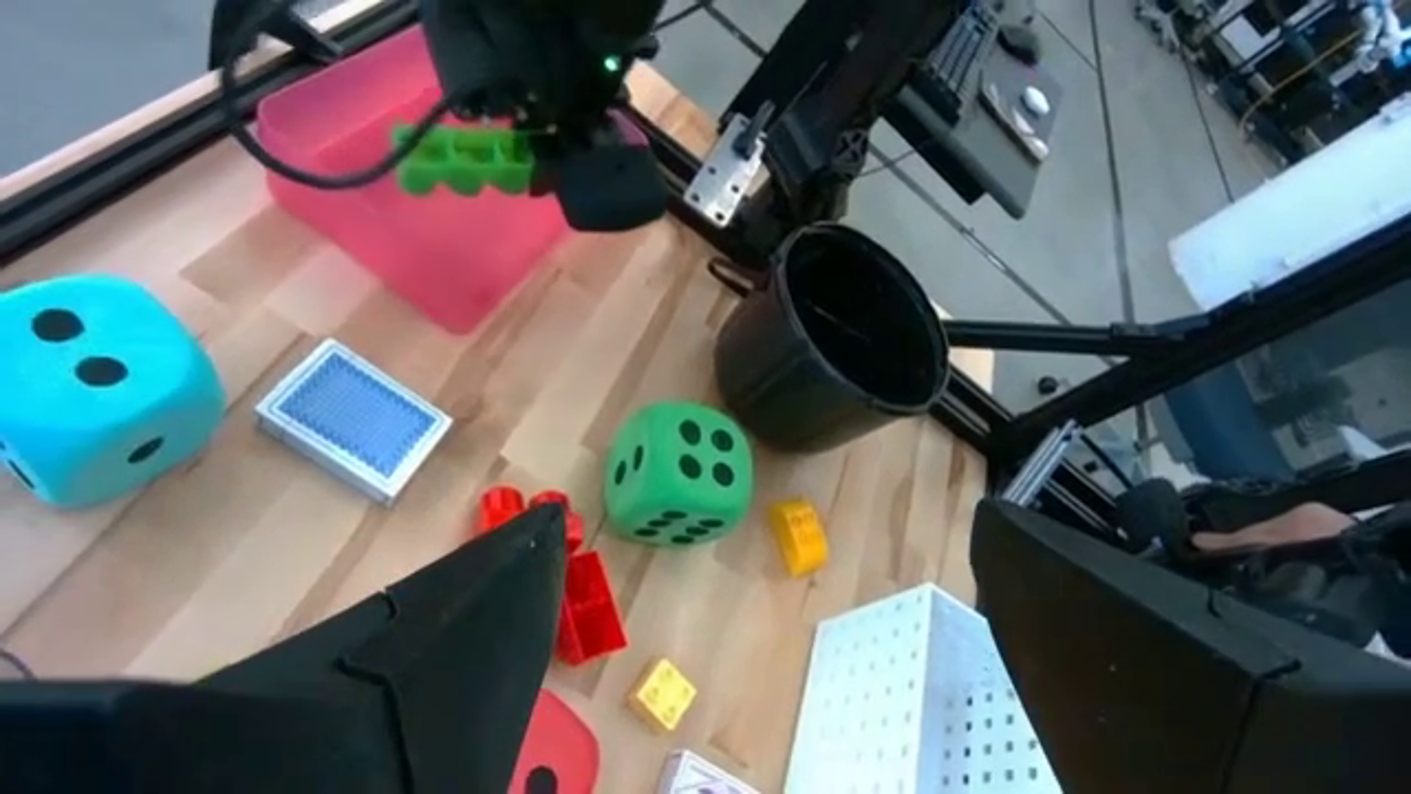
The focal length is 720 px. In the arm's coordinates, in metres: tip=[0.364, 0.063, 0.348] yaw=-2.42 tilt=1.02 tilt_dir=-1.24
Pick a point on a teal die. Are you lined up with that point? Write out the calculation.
Teal die: pixel (677, 488)
Where the gripper would land if it went straight down: (372, 757)
Offset right in the image ≈ 0.135 m
Offset up in the image ≈ 0.157 m
Image right, in the arm's axes = (cos(yaw), sin(yaw)) = (cos(-2.42), sin(-2.42)) = (-0.751, -0.661)
Image up, in the arm's axes = (-sin(yaw), cos(yaw)) = (0.661, -0.751)
Move = offset right × image right + offset up × image up = 0.135 × (-0.751, -0.661) + 0.157 × (0.661, -0.751) = (0.002, -0.207) m
Target = tip + move = (0.364, 0.063) + (0.002, -0.207) = (0.366, -0.144) m
Length of the move = √(0.002² + (-0.207)²) = 0.207 m
Lined up (within 0.02 m)? 0.207 ≥ 0.02, so no
